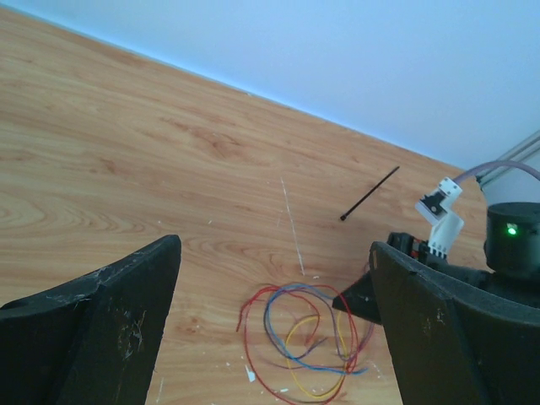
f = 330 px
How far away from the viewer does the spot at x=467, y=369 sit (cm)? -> 7.3 centimetres
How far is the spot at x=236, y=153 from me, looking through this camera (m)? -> 0.525 metres
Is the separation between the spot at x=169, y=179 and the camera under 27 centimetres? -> no
